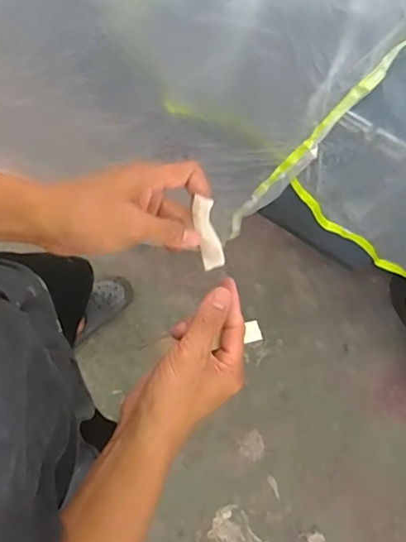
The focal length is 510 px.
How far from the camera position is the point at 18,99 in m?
0.903

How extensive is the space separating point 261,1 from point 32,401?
0.532 m

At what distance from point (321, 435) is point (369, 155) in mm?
793

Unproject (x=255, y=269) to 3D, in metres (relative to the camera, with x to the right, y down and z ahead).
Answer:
(0.143, -0.006, 1.408)

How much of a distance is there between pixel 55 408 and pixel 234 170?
611mm

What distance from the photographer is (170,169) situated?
41.0cm

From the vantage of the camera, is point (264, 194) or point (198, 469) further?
point (198, 469)

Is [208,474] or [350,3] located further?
[208,474]

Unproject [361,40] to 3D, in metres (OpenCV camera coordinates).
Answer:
(0.202, -0.293, 0.629)

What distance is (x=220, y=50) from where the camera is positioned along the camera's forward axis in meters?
0.696

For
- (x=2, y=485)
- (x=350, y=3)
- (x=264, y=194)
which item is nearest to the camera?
(x=2, y=485)

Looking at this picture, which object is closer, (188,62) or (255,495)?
(188,62)

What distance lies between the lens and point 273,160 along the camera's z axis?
2.779 ft

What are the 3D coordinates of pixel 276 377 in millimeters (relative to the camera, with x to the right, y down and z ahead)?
(189, 271, 1337)

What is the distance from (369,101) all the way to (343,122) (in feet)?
0.176

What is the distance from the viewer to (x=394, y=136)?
69.1cm

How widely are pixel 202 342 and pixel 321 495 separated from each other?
1020 millimetres

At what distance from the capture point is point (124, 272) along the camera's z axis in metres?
1.398

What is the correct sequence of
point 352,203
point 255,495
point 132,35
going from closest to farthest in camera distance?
point 132,35 < point 352,203 < point 255,495

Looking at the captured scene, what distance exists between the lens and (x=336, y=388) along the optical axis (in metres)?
1.316

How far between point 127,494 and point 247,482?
0.974 meters

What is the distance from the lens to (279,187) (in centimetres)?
90.3

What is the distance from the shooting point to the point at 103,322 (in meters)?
1.281
